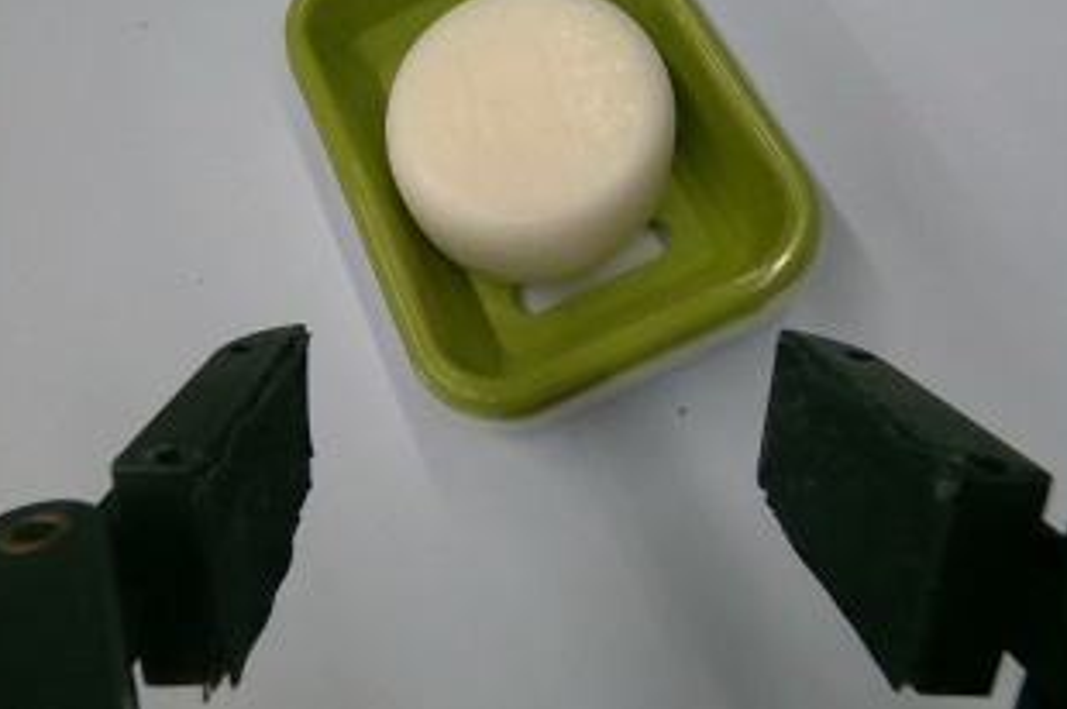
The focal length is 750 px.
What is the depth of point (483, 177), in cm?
15.8
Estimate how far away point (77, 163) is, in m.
0.237
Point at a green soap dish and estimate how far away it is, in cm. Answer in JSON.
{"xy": [466, 339], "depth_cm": 17.5}
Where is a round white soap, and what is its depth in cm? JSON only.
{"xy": [531, 118], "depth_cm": 15.9}
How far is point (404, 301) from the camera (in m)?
0.165
